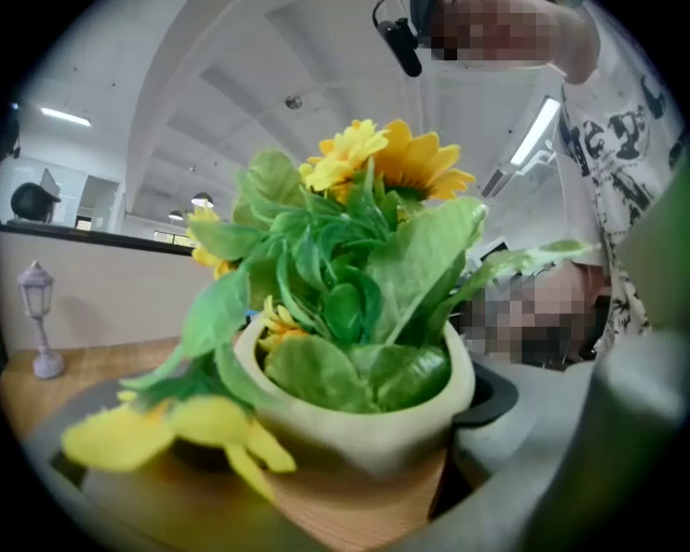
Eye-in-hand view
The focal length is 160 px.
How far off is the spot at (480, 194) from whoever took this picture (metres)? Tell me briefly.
Approximately 2.99 metres.
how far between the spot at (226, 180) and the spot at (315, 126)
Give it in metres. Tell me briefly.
It comes to 2.97 metres.
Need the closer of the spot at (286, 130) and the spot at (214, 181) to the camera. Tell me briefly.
The spot at (286, 130) is closer.
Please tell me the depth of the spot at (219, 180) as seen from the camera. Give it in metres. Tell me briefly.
It's roughly 3.50 metres from the lens.
